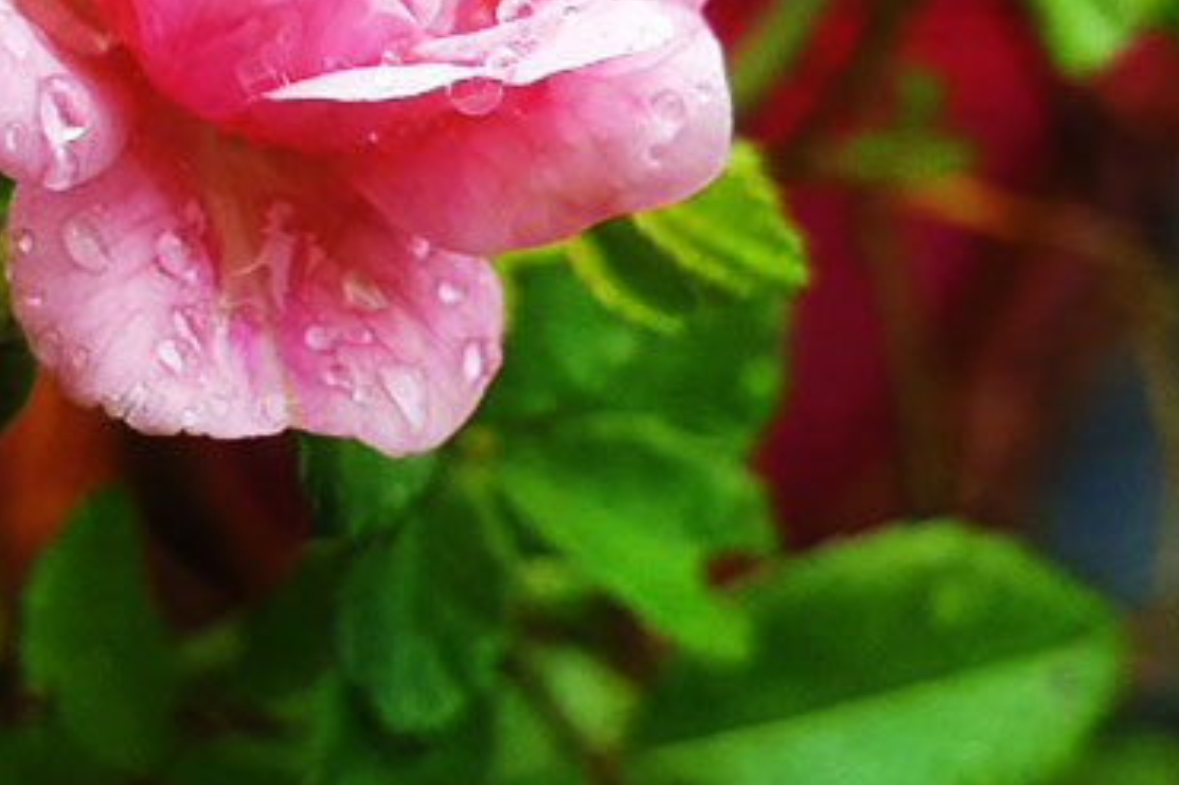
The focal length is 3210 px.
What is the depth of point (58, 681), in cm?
16.8
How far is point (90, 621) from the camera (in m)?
0.170
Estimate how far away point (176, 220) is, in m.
0.135
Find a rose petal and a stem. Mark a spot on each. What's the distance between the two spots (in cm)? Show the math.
Rose petal: at (249, 297), depth ≈ 13.5 cm
Stem: at (602, 783), depth ≈ 18.4 cm
Gap across the image ≈ 3.4 cm
Depth gap = 18.4 − 13.5 = 4.9 cm
Distance = √(gap across the image² + depth gap²) = √(3.4² + 4.9²) = 6.0 cm
